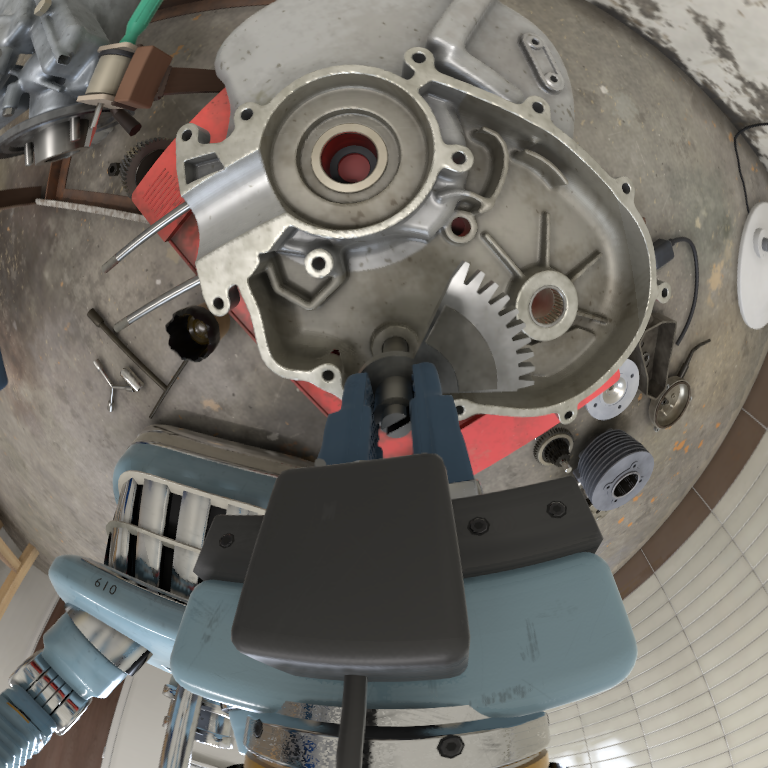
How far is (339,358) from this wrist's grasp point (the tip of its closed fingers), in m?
0.059

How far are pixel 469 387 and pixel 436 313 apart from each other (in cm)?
4.1

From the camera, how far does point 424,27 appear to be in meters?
0.119

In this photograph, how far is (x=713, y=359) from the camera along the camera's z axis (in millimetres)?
486

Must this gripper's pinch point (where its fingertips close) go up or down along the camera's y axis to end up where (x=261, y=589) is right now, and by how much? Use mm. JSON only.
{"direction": "down", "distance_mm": 24}

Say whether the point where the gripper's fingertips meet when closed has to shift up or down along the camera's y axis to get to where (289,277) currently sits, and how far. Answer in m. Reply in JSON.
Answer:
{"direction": "up", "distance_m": 0.071}

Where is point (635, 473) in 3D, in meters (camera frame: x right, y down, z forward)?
(0.452, 0.161, 0.453)

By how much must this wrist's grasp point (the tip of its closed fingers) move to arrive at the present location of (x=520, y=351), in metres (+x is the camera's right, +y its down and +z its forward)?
(0.062, -0.020, -0.006)

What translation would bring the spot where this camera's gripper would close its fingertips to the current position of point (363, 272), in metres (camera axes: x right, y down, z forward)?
(-0.018, -0.075, 0.041)

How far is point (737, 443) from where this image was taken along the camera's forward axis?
550 millimetres

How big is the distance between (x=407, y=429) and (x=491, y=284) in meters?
0.074

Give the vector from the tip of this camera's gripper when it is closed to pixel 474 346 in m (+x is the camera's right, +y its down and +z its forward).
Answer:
(0.037, -0.021, -0.011)

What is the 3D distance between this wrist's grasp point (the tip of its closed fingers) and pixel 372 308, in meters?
0.076

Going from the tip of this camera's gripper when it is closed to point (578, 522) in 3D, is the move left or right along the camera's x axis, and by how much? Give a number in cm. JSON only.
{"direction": "right", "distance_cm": 3.6}

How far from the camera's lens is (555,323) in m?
0.199

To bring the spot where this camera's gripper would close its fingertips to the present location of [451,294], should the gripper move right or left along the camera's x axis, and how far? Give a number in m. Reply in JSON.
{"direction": "right", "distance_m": 0.024}

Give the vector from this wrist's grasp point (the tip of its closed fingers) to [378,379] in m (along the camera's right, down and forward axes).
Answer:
(-0.008, -0.006, 0.001)

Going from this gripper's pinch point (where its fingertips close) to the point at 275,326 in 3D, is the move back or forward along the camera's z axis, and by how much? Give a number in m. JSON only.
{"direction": "forward", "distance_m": 0.040}

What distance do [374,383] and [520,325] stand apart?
2.99 inches

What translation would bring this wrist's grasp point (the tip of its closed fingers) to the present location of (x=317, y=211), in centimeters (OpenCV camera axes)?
(-4.3, -10.2, 0.8)
